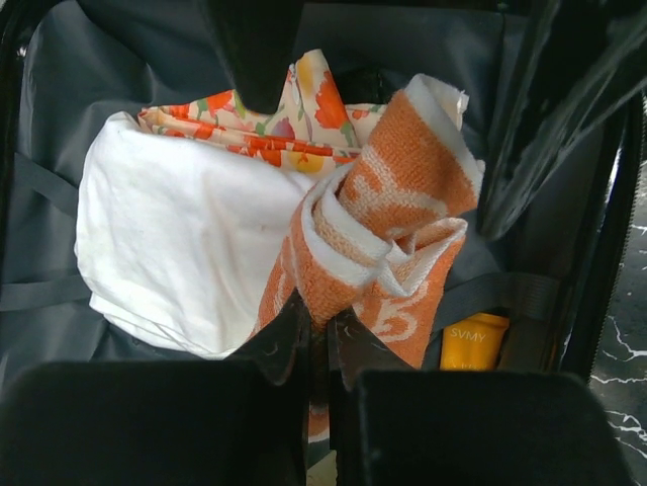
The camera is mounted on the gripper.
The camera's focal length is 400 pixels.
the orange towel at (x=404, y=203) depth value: 114mm.
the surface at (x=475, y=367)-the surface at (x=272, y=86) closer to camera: The surface at (x=272, y=86).
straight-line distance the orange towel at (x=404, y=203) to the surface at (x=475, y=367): 195mm.
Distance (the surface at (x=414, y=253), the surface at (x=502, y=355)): 147mm.
